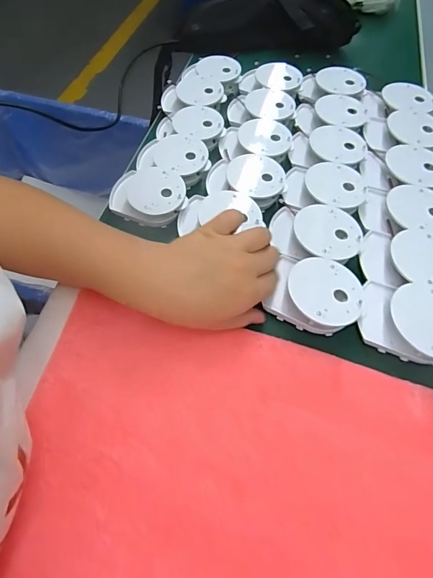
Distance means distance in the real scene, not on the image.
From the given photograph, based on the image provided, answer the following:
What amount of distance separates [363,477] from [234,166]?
286 mm

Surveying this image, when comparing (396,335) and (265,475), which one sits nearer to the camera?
(265,475)

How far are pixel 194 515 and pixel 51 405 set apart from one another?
12.7cm

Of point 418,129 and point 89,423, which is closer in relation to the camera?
point 89,423

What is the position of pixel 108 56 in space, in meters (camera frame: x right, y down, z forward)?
(-0.494, -1.079, 1.518)

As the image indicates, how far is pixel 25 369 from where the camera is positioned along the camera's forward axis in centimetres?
31.9

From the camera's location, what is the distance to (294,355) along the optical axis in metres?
0.361

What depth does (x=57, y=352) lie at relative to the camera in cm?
33.4

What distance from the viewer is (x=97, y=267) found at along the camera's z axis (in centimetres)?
30.7

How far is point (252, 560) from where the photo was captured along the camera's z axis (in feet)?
0.979

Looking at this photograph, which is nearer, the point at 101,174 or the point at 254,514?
the point at 254,514

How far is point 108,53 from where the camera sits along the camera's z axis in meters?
1.531

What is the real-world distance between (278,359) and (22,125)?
2.427ft

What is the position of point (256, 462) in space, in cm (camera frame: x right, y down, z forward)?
(2.2, 11.5, 32.0)

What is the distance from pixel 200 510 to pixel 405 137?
0.436 m

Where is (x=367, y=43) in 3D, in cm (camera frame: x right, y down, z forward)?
(28.7, -47.4, 69.9)

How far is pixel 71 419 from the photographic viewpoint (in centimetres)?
31.6

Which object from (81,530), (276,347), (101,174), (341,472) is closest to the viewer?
(81,530)

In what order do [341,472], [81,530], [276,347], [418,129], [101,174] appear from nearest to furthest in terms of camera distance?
[81,530], [341,472], [276,347], [418,129], [101,174]

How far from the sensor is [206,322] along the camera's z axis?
0.321m

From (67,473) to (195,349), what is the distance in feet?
0.424

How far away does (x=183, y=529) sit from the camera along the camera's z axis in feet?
0.979

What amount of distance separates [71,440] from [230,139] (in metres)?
0.365
